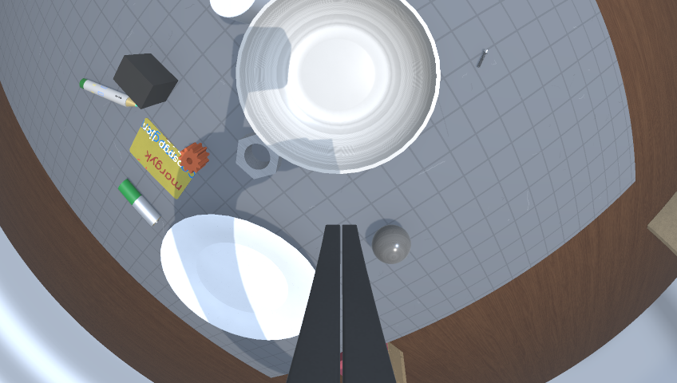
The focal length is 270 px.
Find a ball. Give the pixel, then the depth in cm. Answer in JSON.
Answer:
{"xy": [391, 244], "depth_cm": 24.8}

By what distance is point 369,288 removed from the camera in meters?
0.074

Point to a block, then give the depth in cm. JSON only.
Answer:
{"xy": [144, 80], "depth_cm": 18.1}

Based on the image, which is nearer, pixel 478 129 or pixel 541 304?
pixel 478 129

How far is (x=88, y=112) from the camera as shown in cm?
23.2

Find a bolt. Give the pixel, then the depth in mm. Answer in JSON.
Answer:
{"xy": [483, 56], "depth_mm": 197}

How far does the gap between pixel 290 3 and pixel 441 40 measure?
12.6 centimetres

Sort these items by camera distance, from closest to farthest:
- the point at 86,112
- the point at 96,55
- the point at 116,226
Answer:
1. the point at 96,55
2. the point at 86,112
3. the point at 116,226

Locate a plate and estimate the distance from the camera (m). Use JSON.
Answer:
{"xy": [238, 276], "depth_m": 0.321}

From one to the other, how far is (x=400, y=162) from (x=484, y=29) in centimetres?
14.9

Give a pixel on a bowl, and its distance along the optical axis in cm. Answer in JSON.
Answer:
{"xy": [338, 80], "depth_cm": 21.6}

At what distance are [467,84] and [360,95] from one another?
0.320 ft

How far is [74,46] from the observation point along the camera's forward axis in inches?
7.57

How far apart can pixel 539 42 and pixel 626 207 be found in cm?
208.9

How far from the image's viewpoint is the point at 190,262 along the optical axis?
12.34 inches

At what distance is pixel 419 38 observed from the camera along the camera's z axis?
0.576ft

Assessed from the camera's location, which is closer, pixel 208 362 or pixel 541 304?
pixel 541 304

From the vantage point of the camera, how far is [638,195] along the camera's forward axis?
1.115 metres

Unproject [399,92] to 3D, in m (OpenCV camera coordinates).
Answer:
(0.050, -0.081, 0.212)

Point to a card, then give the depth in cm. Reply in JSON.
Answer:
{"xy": [160, 159], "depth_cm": 25.7}

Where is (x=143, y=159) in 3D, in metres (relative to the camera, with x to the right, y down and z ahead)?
(-0.223, -0.037, 0.257)

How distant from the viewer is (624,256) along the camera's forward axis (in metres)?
1.361

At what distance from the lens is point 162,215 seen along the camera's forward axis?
291mm
